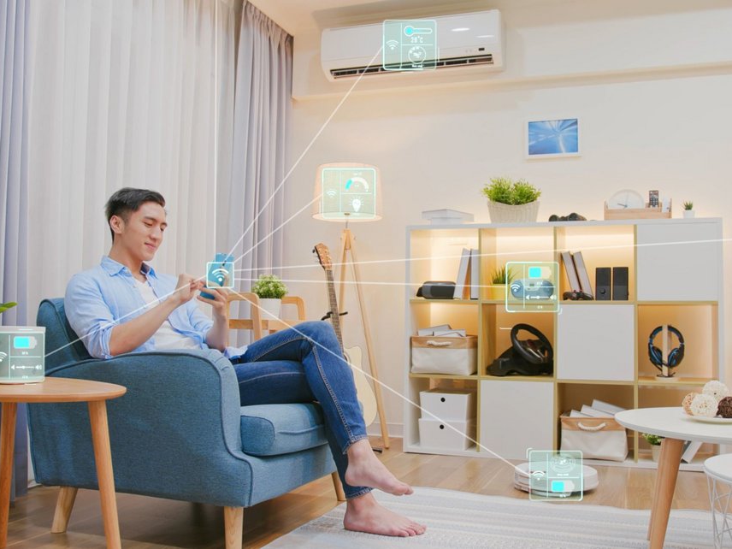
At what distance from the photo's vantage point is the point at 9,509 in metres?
2.52

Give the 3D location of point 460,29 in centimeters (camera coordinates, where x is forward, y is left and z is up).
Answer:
(407, -51, 132)

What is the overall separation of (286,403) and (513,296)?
72.9 inches

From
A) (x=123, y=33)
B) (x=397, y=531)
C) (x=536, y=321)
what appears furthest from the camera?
(x=536, y=321)

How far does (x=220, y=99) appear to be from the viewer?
4.04 meters

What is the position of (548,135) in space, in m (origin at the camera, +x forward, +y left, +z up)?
(4.13, -1.00, 0.76)

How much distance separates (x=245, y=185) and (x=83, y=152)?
1.17 metres

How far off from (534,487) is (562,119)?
2116 mm

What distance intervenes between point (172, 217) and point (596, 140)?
2251 mm

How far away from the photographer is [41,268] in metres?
2.86

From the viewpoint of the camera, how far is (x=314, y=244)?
4.57 meters

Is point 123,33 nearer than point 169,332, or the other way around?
point 169,332

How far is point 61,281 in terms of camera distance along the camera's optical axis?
2.97 m

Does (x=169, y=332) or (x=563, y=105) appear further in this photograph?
(x=563, y=105)

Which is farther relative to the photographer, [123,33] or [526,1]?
[526,1]

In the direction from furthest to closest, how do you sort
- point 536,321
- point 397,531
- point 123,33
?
point 536,321 > point 123,33 > point 397,531

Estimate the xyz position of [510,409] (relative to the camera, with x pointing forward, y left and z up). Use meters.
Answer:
(3.66, -0.70, -0.65)

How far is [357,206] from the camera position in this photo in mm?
4036

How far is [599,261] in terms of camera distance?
3.91 m

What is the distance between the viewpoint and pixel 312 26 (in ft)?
14.9

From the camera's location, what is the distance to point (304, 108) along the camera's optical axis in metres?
4.69

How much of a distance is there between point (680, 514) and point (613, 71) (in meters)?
2.39

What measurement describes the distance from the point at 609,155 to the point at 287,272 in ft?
6.38
